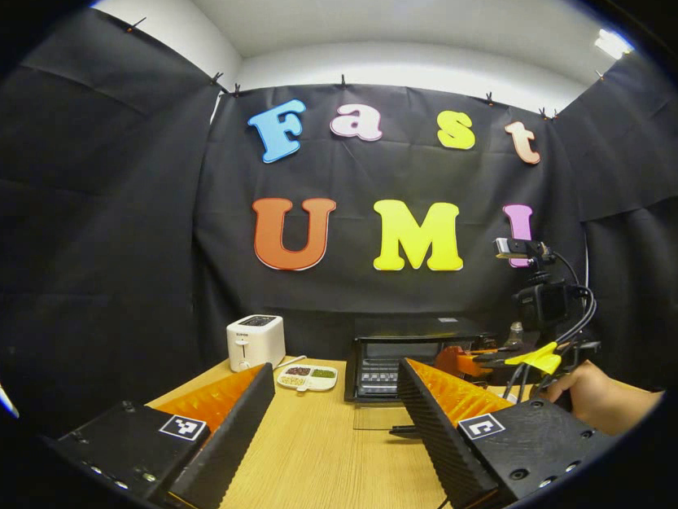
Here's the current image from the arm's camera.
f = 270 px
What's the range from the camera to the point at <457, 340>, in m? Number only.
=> 0.48
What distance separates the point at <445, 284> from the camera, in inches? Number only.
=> 35
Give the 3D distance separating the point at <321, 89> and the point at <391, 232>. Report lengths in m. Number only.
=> 0.88
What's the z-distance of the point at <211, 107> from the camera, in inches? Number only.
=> 34
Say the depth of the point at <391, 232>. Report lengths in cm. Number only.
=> 94
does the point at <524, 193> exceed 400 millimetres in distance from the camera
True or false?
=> true
